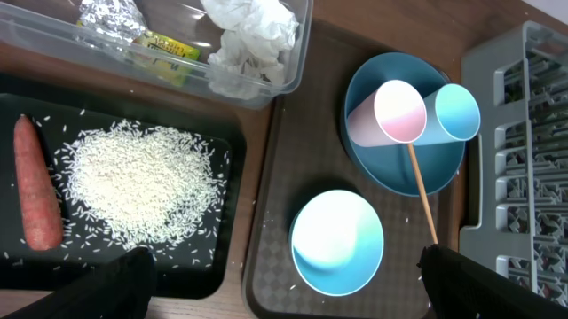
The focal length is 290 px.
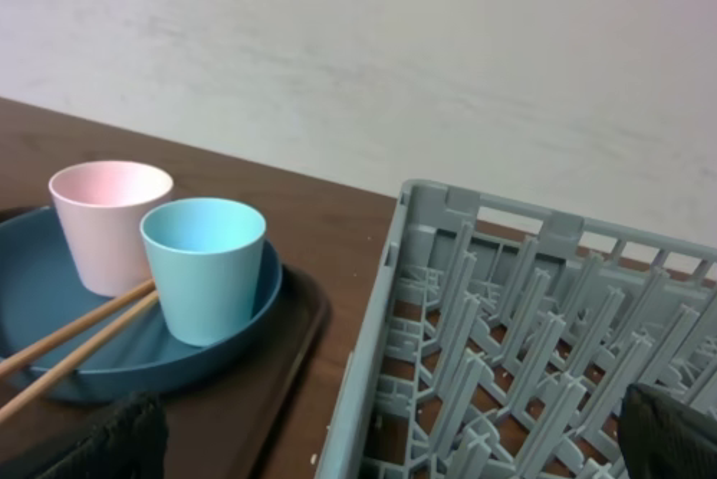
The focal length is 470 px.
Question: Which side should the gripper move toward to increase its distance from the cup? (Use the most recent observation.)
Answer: right

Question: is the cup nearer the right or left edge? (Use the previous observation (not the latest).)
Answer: right

